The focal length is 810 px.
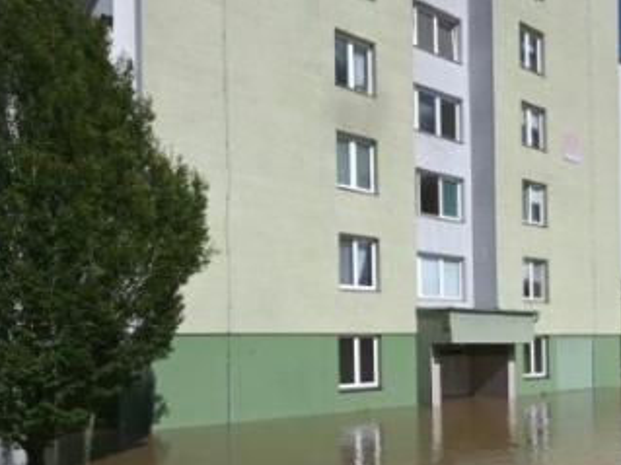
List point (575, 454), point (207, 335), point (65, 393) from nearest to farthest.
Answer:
1. point (65, 393)
2. point (575, 454)
3. point (207, 335)

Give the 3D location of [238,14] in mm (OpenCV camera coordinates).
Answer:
(-1674, -5226, 20111)

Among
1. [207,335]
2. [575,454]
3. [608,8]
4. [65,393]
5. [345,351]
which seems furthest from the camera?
[608,8]

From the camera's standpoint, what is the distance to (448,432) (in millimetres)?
17085

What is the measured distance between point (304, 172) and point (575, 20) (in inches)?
569

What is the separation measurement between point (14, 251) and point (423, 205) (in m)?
15.3

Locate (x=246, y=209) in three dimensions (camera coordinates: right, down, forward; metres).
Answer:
(-1.50, -0.54, 19.75)

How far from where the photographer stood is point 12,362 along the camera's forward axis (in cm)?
1107

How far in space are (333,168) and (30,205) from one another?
1126 cm

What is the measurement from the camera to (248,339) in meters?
19.4

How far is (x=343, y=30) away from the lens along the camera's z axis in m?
22.4

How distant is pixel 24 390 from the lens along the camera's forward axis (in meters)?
11.3

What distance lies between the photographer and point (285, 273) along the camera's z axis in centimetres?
2032

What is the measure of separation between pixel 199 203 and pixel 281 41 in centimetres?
906

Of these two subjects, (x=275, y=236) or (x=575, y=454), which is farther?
(x=275, y=236)

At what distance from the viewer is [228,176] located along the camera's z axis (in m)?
19.5

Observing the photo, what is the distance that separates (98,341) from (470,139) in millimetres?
17092

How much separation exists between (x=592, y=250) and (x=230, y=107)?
16.1 metres

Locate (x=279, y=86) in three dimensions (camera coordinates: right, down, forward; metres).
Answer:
(-0.73, -3.64, 20.72)

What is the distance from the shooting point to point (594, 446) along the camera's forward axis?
47.3ft

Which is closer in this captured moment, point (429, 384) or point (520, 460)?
point (520, 460)

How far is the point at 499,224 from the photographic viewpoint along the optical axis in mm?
25214
